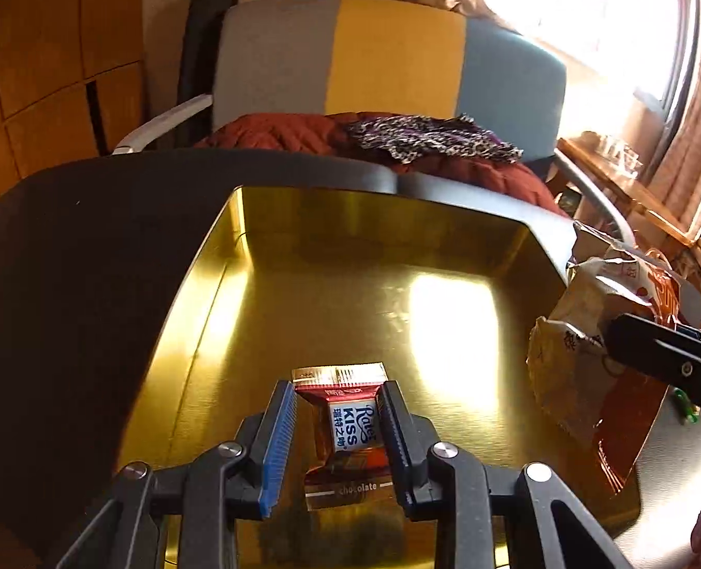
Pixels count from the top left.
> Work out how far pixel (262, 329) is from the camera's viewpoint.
It's about 21.1 cm away.
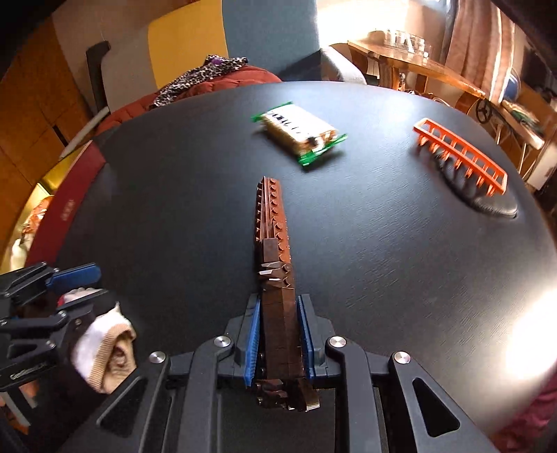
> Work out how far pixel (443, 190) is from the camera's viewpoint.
It's about 17.2 cm away.
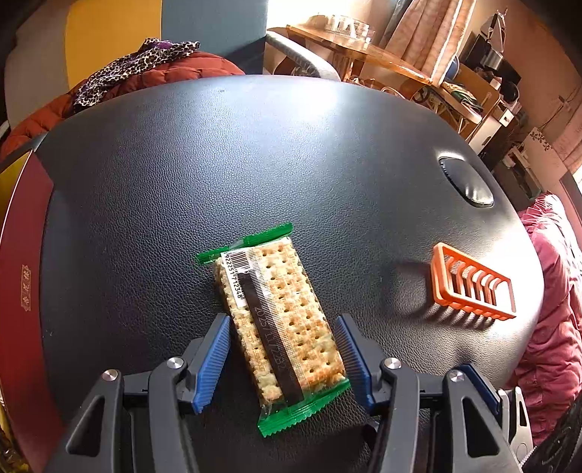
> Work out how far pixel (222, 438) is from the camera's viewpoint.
It's about 8.8 cm away.
